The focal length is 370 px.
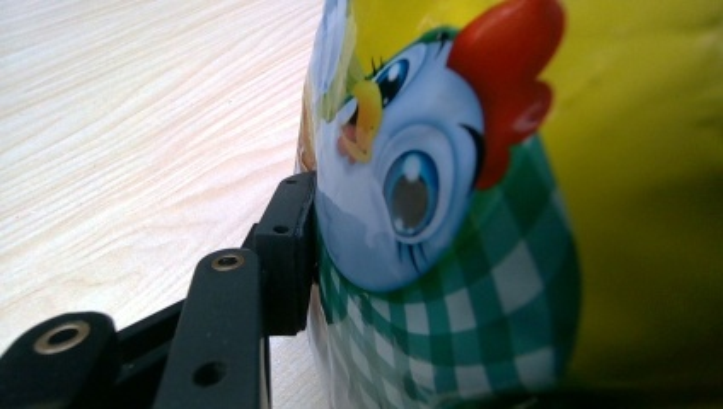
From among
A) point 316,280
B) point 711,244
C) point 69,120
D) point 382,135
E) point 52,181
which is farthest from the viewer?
point 69,120

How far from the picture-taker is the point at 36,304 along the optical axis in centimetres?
15.9

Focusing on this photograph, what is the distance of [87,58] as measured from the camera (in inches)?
10.69

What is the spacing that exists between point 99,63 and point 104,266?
0.589 feet

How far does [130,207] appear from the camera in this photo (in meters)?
0.188

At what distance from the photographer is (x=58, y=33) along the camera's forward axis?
11.63 inches

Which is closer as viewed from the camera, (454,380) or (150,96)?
(454,380)

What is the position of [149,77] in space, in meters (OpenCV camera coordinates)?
(-0.147, -0.088, 0.255)

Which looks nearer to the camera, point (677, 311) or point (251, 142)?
point (677, 311)

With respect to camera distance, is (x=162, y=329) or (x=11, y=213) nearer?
(x=162, y=329)

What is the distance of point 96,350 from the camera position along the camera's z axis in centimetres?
5.2

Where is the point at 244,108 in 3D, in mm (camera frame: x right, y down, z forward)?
(-73, -60, 231)

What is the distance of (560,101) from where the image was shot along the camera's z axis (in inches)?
1.60

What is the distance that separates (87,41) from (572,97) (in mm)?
360

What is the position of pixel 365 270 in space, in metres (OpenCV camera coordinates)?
(0.001, 0.012, 0.066)

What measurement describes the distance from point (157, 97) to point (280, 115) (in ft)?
0.282

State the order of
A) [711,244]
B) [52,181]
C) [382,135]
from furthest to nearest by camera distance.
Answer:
[52,181] → [382,135] → [711,244]

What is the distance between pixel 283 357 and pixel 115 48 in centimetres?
27.3

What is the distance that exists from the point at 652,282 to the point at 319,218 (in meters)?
0.059

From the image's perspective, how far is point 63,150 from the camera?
214 millimetres

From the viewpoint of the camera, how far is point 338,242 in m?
0.073

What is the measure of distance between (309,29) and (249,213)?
0.174 meters

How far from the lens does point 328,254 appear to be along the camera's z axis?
7.8 centimetres
